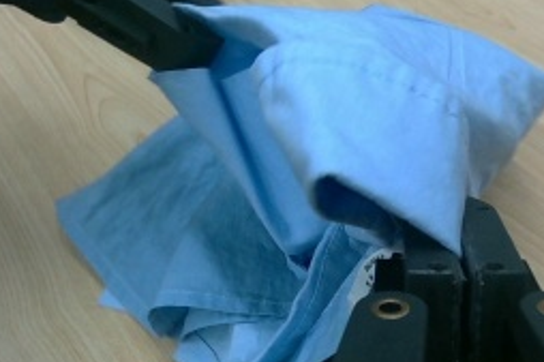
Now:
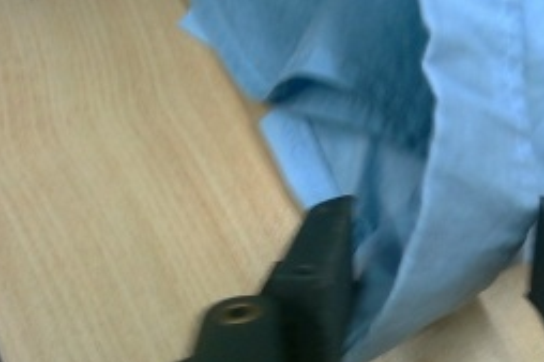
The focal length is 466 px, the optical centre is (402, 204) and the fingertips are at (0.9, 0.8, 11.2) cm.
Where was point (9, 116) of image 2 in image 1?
out of view
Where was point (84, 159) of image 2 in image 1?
[7, 357]
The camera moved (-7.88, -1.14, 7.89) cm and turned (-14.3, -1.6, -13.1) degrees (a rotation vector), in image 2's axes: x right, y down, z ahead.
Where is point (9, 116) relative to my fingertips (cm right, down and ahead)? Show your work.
Same point in image 1: out of view, so can't triangulate
Depth ≈ 12.4 cm
Right of the camera ≈ -10.6 cm
Down from the camera ≈ -2.4 cm
From the fingertips = (right, down, depth) - fingertips = (-10.6, -2.4, 12.4) - (0.9, 0.8, 11.2) = (-11.5, -3.2, 1.2) cm
If I closed now, would that point be between the fingertips? no
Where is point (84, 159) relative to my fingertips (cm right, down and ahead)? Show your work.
Same point in image 1: (7, 357)
Lens distortion: small
With the camera's turn undone = (7, 357) rotated by (14.3, 1.6, 13.1) degrees = (28, 149)
Disparity in x = 28 - 84 = -56 px
Pixels from centre = 28 - 402 = -374 px
Depth = (focal length * move right - pixels from centre * move ahead) / disparity = (466 * (-7.88) - (-374) * 7.89) / (-56) = (-3672.08 - (-2950.86)) / (-56) = -721.22 / (-56) = 12.9 cm
Right of the camera = (x - centre x) * depth / focal length = (84 - 402) * 12.9 / 466 = -8.8 cm
Down from the camera = (y - centre y) * depth / focal length = (159 - 204) * 12.9 / 466 = -1.2 cm
From the fingertips = (right, down, depth) - fingertips = (-8.8, -1.2, 12.9) - (0.9, 0.8, 11.2) = (-9.7, -2.0, 1.7) cm
If I closed now, would that point be between the fingertips? no
